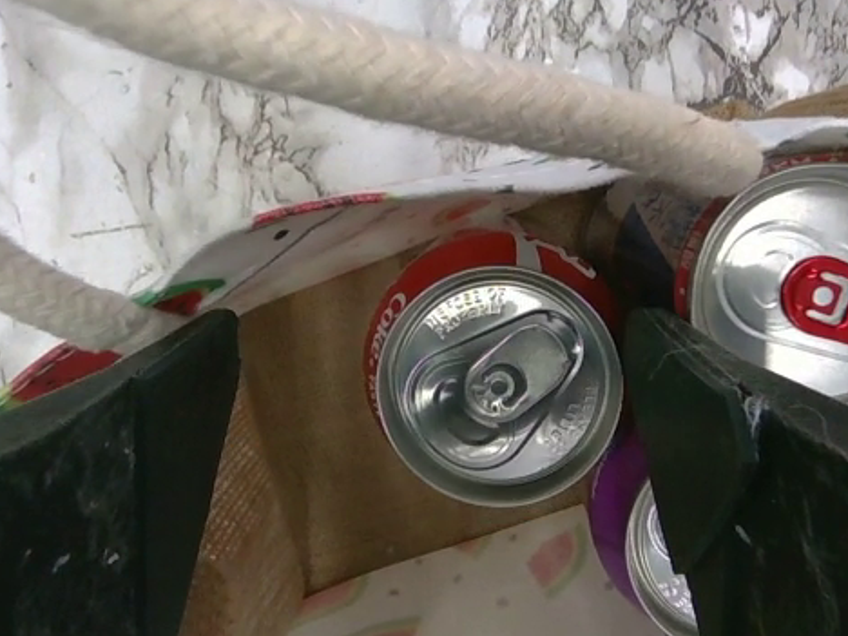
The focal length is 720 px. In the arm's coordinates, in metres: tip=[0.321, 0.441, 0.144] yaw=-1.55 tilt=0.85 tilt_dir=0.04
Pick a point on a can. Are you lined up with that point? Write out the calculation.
Can: pixel (491, 357)
Spot straight below the gripper: (434, 316)
Offset right in the image: about 0.012 m
Offset up in the image: about -0.008 m
Image right, in the arm's axes = (cos(yaw), sin(yaw)) = (cos(-1.55), sin(-1.55)) = (0.021, -1.000)
Image up, in the arm's axes = (-sin(yaw), cos(yaw)) = (1.000, 0.021)
Move = offset right * image right + offset up * image up = 0.012 * (0.021, -1.000) + (-0.008) * (1.000, 0.021) = (-0.008, -0.012) m
New position = tip + move = (0.321, 0.441) + (-0.008, -0.012) = (0.313, 0.429) m
Length of the move = sqrt((-0.008)^2 + (-0.012)^2) = 0.014 m
Lined up (within 0.02 m)? 0.014 < 0.02, so yes
